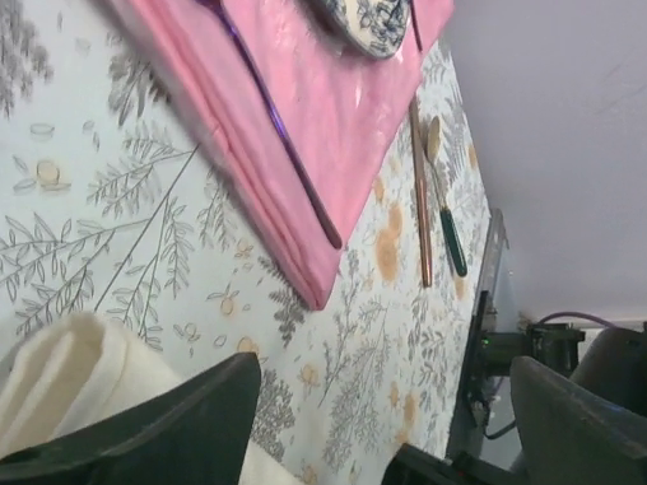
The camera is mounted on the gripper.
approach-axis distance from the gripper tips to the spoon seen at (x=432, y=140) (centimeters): 40.9
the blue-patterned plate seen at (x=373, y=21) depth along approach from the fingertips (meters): 0.343
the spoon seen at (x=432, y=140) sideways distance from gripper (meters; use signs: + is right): 0.048
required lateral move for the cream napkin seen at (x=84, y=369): left
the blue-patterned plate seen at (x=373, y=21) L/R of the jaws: left
